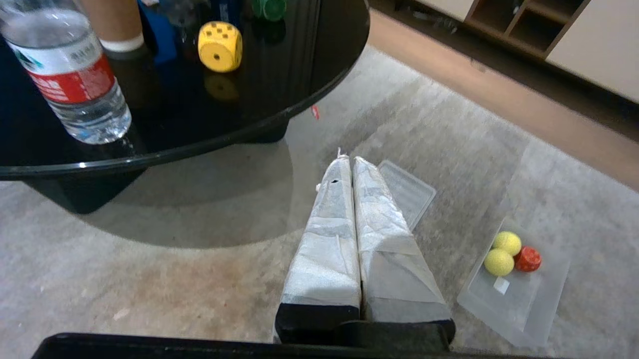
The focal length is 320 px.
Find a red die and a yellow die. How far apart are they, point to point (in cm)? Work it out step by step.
Red die: pixel (529, 257), depth ≈ 80.8 cm
Yellow die: pixel (220, 36), depth ≈ 43.0 cm
Gap in the image plane ≈ 76.1 cm
Depth gap = 80.8 − 43.0 = 37.8 cm
Total distance = √(gap in the image plane² + depth gap²) = √(76.1² + 37.8²) = 85.0 cm
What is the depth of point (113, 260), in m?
0.72
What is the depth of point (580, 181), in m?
1.08
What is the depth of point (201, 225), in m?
0.80
